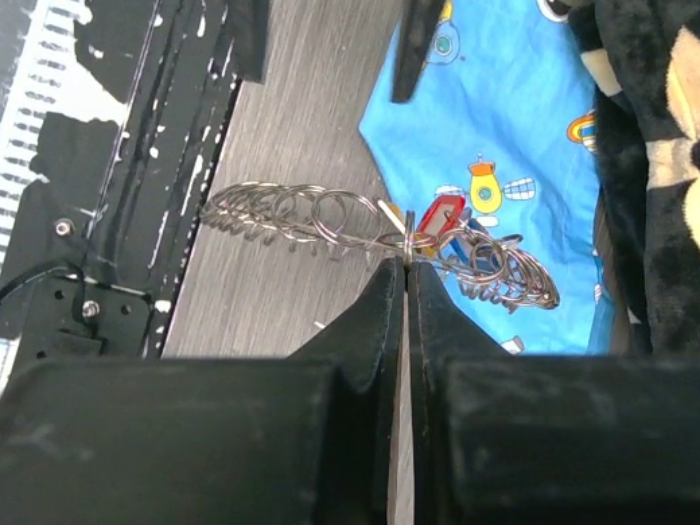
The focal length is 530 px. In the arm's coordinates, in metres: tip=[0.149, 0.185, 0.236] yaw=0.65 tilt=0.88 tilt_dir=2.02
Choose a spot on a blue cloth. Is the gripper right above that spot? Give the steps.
Blue cloth: at (506, 90)
Where the gripper would land: (337, 228)
Gap right in the image ≈ 0.123 m
Gap up in the image ≈ 0.099 m
Image right, in the arm's axes = (cos(yaw), sin(yaw)) = (cos(0.65), sin(0.65)) = (0.796, 0.605)
Image up, in the arm's axes = (-sin(yaw), cos(yaw)) = (-0.605, 0.796)
Move = gap right · image right + gap up · image up = 0.123 · (0.796, 0.605) + 0.099 · (-0.605, 0.796) = (0.038, 0.153) m
Goal = tip + move = (0.149, 0.185) + (0.038, 0.153) = (0.187, 0.338) m
Distance to move = √(0.038² + 0.153²) = 0.158 m
Lined up (within 0.02 m)? 0.158 ≥ 0.02, so no
